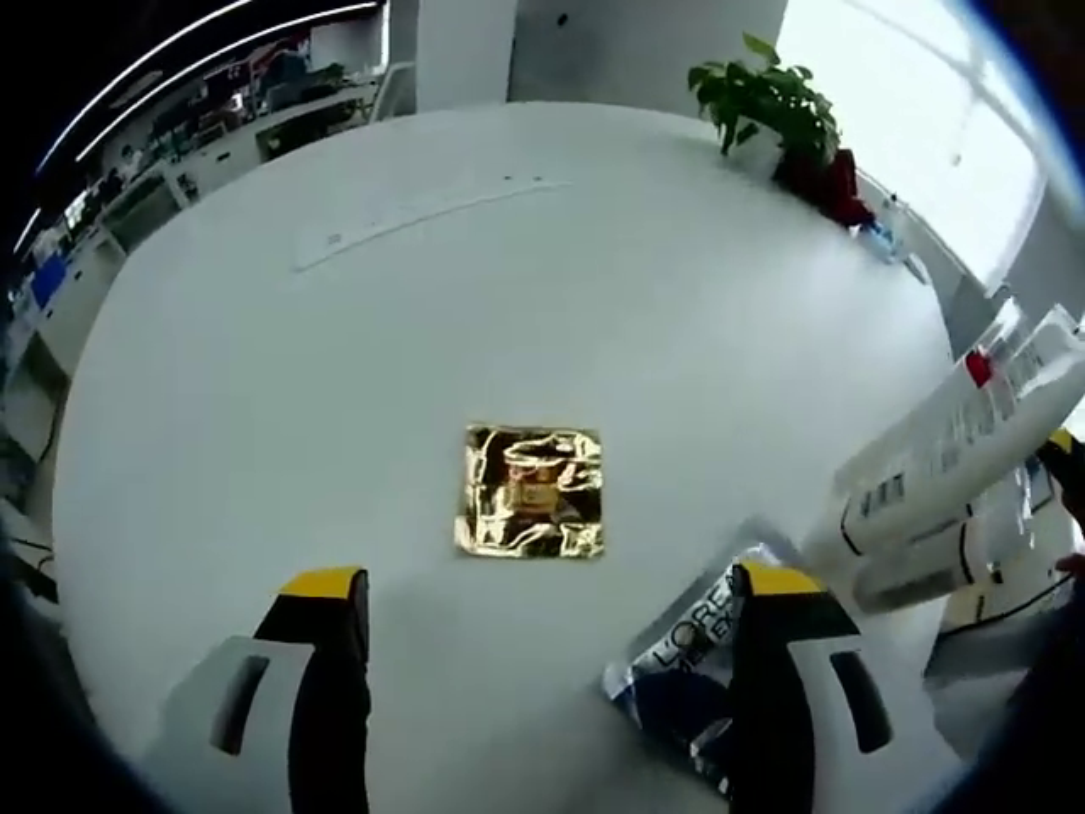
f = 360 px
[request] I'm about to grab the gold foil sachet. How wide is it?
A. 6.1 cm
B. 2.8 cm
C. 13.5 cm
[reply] A.
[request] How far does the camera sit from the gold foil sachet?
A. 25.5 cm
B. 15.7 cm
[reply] B.
